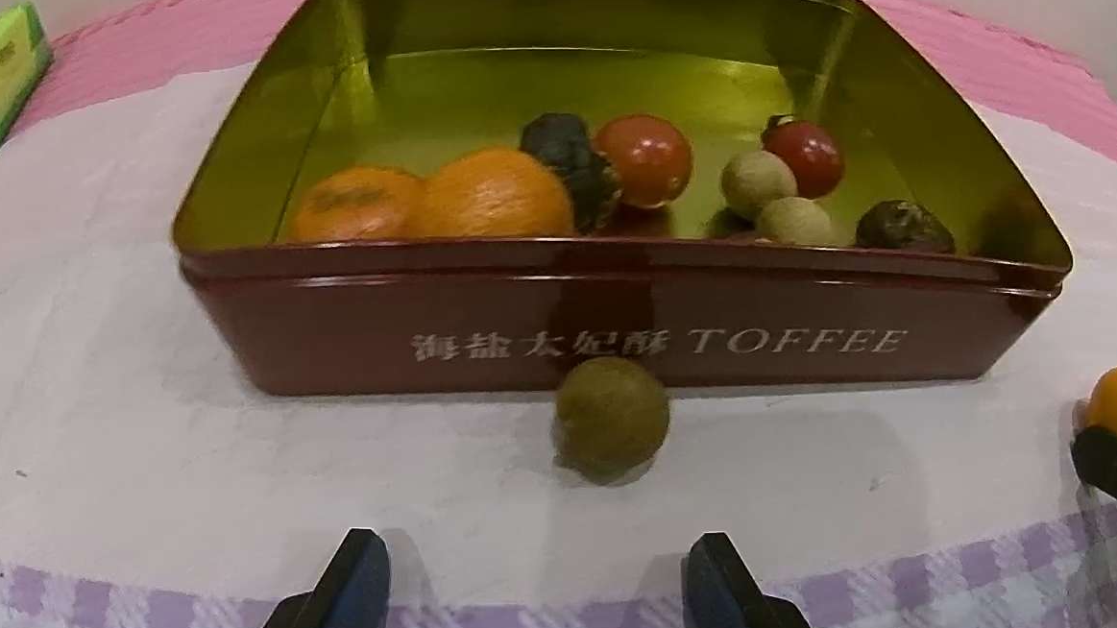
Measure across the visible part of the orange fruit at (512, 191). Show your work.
Physical size ≈ 3.0 cm
Endpoints: (421, 193), (566, 191)
Size in pixels = sqrt((566 - 421)^2 + (193 - 191)^2) = 145 px
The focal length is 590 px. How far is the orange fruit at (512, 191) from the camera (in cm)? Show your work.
Distance = focal length * physical size / size in pixels = 590 * 3.0 / 145 = 12.2 cm
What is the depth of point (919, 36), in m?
0.288
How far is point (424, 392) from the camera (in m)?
0.143
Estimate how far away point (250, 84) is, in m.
0.136
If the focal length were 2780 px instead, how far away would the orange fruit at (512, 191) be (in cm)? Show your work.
Distance = focal length * physical size / size in pixels = 2780 * 3.0 / 145 = 57.5 cm
